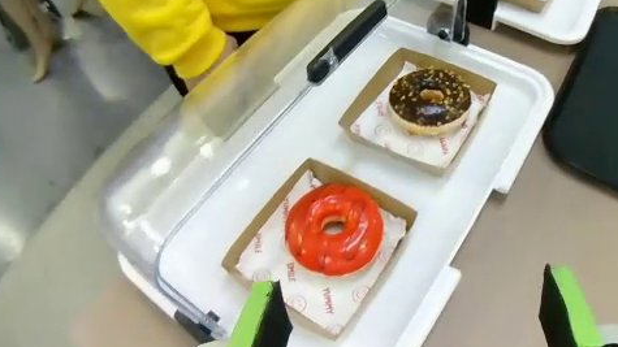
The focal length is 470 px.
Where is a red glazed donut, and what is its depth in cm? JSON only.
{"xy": [332, 254], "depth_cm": 40.7}
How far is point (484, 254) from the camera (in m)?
0.44
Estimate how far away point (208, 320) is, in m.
0.33
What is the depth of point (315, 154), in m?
0.52
